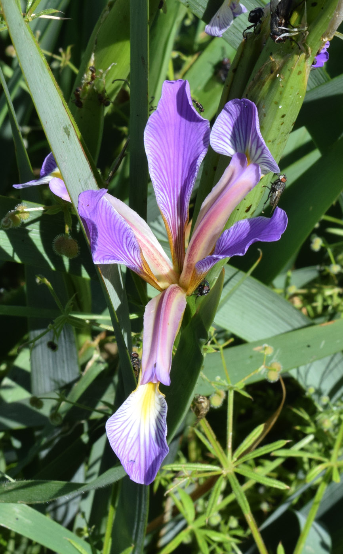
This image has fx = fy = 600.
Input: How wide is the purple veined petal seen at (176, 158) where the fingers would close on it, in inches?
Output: Approx. 0.4 in.
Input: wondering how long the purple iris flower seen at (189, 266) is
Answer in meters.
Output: Approx. 0.074 m.
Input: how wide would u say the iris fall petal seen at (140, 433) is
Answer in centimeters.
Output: Approx. 1.1 cm.
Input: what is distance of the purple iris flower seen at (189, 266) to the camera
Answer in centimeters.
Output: Approx. 11.9 cm.
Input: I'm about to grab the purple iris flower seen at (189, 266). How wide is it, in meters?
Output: Approx. 0.037 m.
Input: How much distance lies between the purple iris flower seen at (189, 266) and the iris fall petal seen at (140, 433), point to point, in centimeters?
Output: Approx. 3.3 cm.
